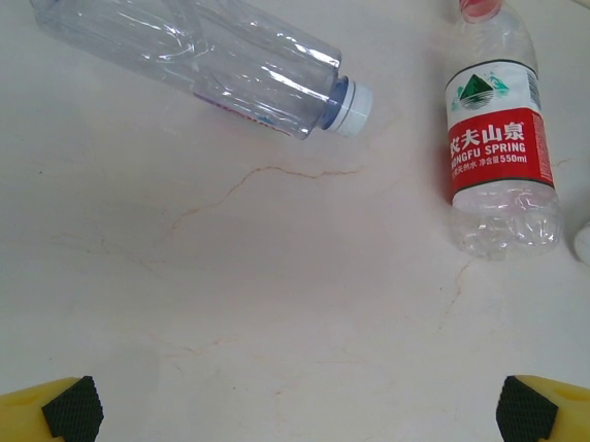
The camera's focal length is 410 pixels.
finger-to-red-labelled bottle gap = 22.8 cm
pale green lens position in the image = no pale green lens in view
